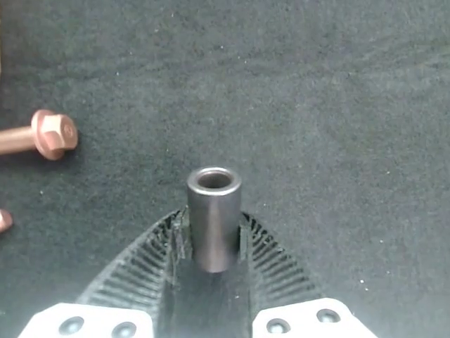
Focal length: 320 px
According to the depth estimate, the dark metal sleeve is 0.11 m from the camera.
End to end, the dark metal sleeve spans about 0.04 m.
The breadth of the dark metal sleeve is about 0.02 m.
